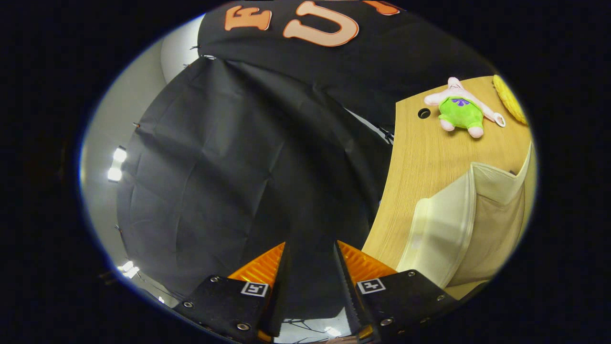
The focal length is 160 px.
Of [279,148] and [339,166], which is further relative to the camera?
[339,166]

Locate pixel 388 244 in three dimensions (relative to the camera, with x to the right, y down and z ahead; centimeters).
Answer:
(24.3, 23.6, 40.5)

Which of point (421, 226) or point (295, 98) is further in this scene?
point (295, 98)

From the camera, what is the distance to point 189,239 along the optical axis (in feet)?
1.785

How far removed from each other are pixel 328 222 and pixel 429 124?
680 mm

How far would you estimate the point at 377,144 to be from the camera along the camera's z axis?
90.3 centimetres

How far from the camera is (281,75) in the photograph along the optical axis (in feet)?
2.152

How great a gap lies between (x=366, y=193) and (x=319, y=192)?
0.321 metres

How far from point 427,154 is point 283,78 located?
0.780 metres

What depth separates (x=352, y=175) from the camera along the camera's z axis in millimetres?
863

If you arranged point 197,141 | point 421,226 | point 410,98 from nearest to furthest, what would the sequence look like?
point 421,226 < point 410,98 < point 197,141

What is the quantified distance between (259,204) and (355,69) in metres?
0.838

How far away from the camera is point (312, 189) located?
75.0cm

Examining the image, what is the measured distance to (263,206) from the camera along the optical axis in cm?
67.1

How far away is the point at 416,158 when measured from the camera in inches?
17.52

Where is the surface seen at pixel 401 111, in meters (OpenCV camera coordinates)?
(0.435, -0.367, 0.588)

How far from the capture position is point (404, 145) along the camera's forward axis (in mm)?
523
